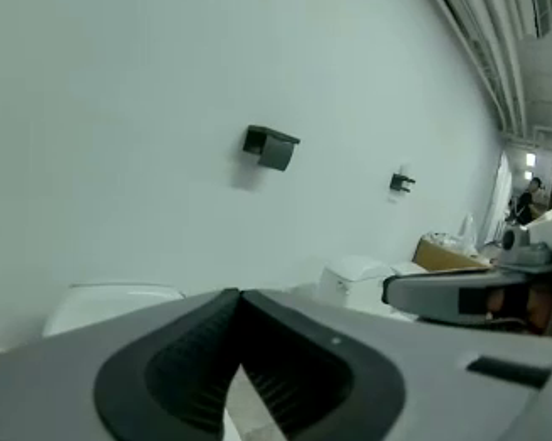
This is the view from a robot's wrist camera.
The camera's distance to the spot at 402,76 comes out to 1.36 metres.
The camera's distance to the spot at 78,142 comes out to 0.58 metres.
The camera's distance to the spot at 402,169 comes out to 1.65 metres.
The camera's distance to the spot at 385,266 comes out to 1.26 metres.
The camera's distance to the spot at 117,228 comes out to 0.74 metres.
